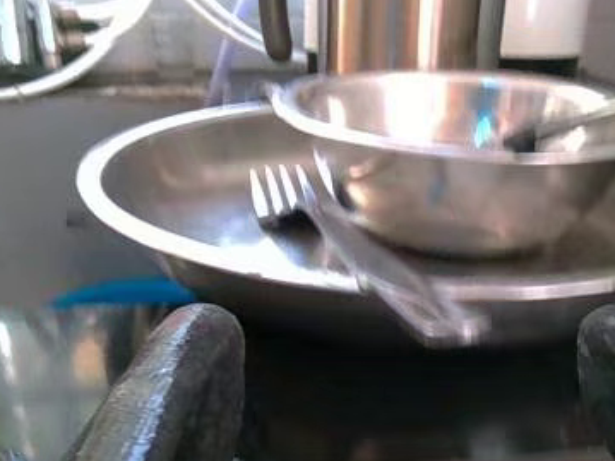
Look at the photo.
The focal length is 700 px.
**What's the distance between the point at 235,230 and the fork at 333,223?**
1.8 in

**Estimate depth: the point at 28,7.**
16.0 in

**Is the fork at 333,223 nearer the camera than the plate at 189,206 is? Reply YES or NO.**
YES

**Which of the point at 547,0 or the point at 245,117 is the shorter distance from the camera?**
the point at 245,117

**Is it the point at 240,348 or the point at 324,329 that's farther from the camera?**
the point at 324,329

**Can you tell me which is farther away, the point at 463,295 or the point at 235,230?**
the point at 235,230

